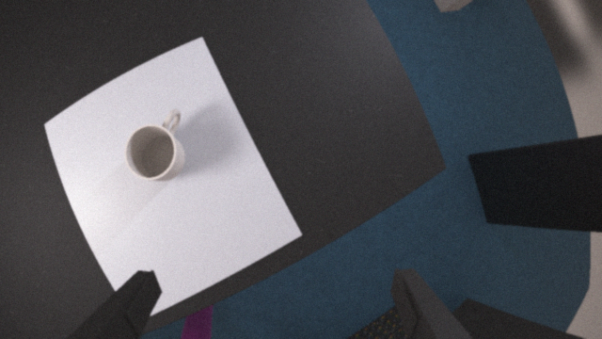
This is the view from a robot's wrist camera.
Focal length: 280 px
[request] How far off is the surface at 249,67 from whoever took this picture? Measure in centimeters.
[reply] 46.6 centimeters.
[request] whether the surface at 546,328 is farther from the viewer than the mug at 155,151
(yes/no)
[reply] Yes.
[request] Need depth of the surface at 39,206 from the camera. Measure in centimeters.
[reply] 34.3 centimeters.
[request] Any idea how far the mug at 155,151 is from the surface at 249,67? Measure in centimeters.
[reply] 21.7 centimeters.
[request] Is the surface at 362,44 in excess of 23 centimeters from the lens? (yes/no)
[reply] Yes.
